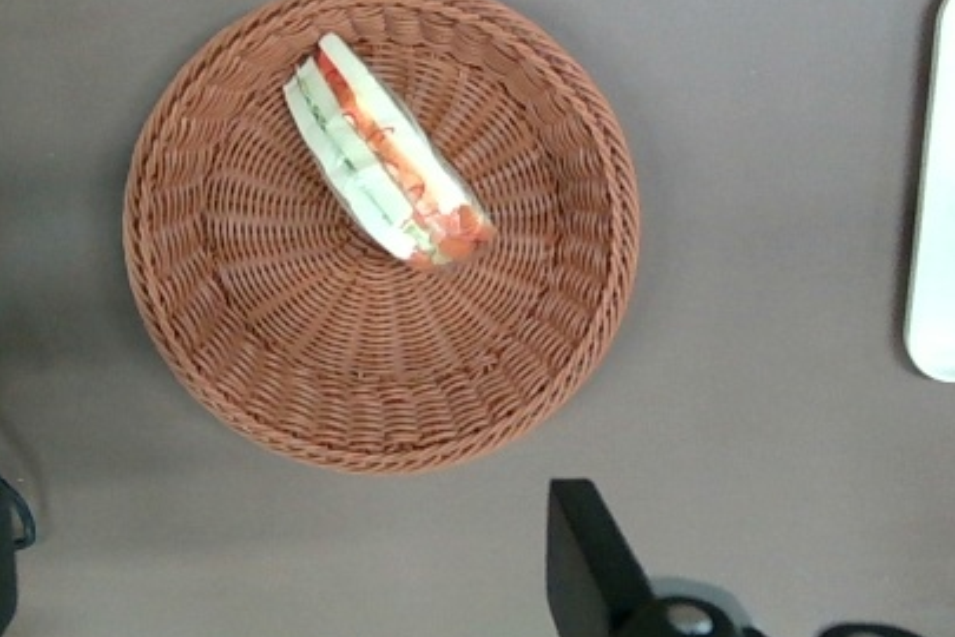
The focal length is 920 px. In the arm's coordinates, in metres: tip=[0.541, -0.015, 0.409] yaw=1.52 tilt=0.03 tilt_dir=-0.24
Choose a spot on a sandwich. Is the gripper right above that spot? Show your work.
Sandwich: pixel (387, 154)
Spot straight below the gripper: (376, 171)
Error right in the image ≈ 0.006 m
Error up in the image ≈ 0.008 m
Image right, in the arm's axes = (cos(yaw), sin(yaw)) = (cos(1.52), sin(1.52)) = (0.051, 0.999)
Image up, in the arm's axes = (-sin(yaw), cos(yaw)) = (-0.999, 0.051)
Move = error right × image right + error up × image up = 0.006 × (0.051, 0.999) + 0.008 × (-0.999, 0.051) = (-0.008, 0.006) m
Target = tip + move = (0.541, -0.015) + (-0.008, 0.006) = (0.533, -0.009) m
Length of the move = √((-0.008)² + 0.006²) = 0.010 m
Lined up (within 0.02 m)? 0.010 < 0.02, so yes
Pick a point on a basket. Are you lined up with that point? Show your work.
Basket: pixel (347, 390)
Spot straight below the gripper: (376, 171)
Error right in the image ≈ -0.023 m
Error up in the image ≈ -0.158 m
Image right, in the arm's axes = (cos(yaw), sin(yaw)) = (cos(1.52), sin(1.52)) = (0.051, 0.999)
Image up, in the arm's axes = (-sin(yaw), cos(yaw)) = (-0.999, 0.051)
Move = error right × image right + error up × image up = -0.023 × (0.051, 0.999) + (-0.158) × (-0.999, 0.051) = (0.157, -0.031) m
Target = tip + move = (0.541, -0.015) + (0.157, -0.031) = (0.698, -0.046) m
Length of the move = √(0.157² + (-0.031)²) = 0.160 m
Lined up (within 0.02 m)? 0.160 ≥ 0.02, so no
